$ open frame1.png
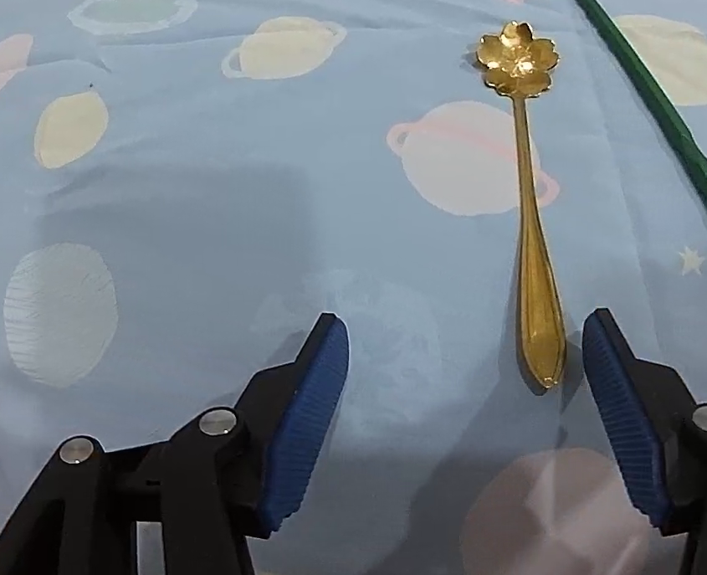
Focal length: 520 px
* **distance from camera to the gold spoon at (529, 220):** 13.8 cm
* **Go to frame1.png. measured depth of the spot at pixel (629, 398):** 8.4 cm
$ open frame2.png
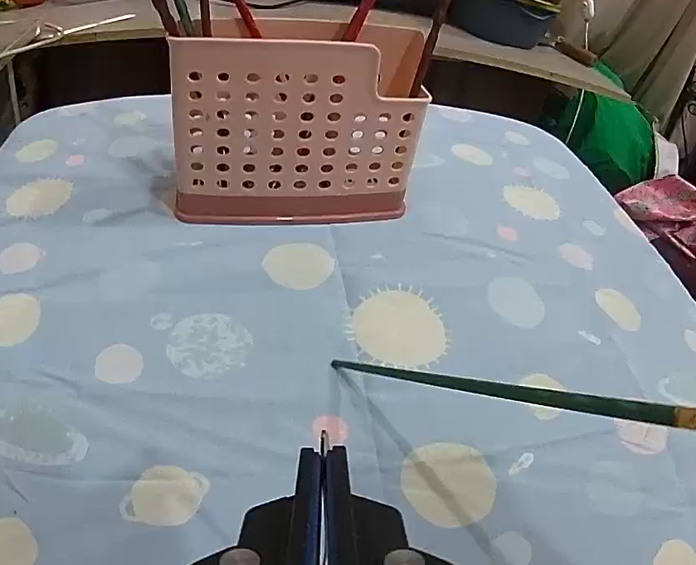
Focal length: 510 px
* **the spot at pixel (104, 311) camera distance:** 29.9 cm
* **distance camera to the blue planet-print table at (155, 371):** 27.4 cm
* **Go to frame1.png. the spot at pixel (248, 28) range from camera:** 17.7 cm
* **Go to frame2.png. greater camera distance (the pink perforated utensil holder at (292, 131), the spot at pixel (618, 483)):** The pink perforated utensil holder at (292, 131)
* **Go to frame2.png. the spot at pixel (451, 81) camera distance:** 92.7 cm
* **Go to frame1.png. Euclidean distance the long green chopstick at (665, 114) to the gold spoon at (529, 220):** 6.7 cm
